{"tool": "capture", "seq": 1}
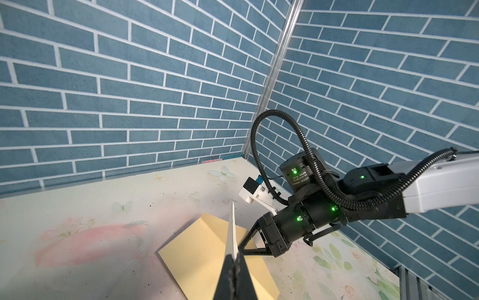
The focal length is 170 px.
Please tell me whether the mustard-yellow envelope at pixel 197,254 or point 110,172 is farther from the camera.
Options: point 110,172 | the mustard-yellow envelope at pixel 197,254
point 110,172
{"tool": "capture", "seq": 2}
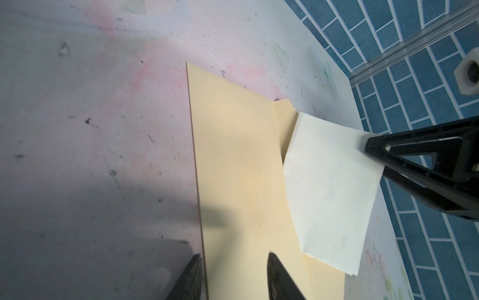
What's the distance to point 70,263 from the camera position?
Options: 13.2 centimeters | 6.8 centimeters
6.8 centimeters
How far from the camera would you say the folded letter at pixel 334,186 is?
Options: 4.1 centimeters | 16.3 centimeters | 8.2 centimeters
16.3 centimeters
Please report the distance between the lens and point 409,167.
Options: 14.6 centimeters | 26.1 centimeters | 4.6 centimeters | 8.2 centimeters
14.6 centimeters
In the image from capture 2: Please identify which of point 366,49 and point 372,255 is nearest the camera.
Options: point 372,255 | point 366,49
point 372,255
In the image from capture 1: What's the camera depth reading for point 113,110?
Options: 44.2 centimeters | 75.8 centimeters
44.2 centimeters
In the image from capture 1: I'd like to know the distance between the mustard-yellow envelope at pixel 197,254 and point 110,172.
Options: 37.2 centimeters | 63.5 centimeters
37.2 centimeters
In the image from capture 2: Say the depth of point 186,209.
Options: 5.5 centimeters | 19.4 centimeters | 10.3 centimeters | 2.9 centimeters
10.3 centimeters
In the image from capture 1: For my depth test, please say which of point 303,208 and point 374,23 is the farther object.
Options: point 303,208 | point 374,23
point 374,23
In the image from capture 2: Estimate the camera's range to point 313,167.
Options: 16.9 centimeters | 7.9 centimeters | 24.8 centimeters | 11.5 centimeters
16.9 centimeters
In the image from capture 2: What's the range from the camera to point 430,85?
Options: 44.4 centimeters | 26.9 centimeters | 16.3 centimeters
44.4 centimeters
